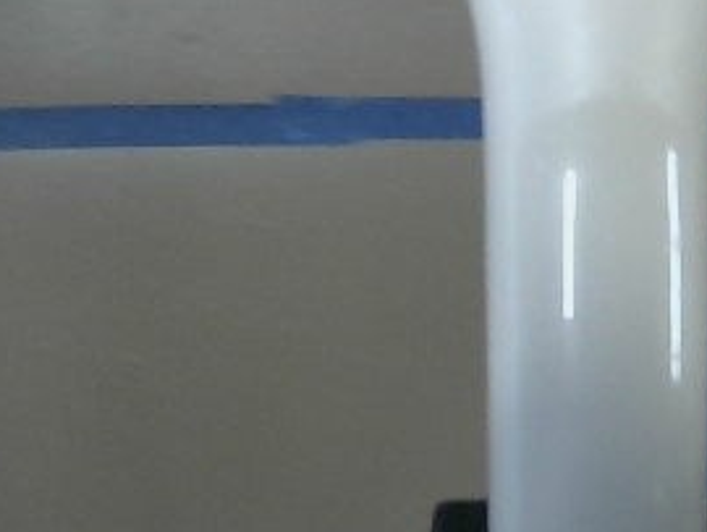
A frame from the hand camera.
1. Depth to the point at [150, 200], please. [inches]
That's 10.5 in.
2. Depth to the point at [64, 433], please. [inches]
That's 11.9 in.
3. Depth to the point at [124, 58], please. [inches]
That's 9.8 in.
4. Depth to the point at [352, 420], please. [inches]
That's 11.6 in.
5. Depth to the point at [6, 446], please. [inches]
That's 12.0 in.
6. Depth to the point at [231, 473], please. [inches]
That's 12.0 in.
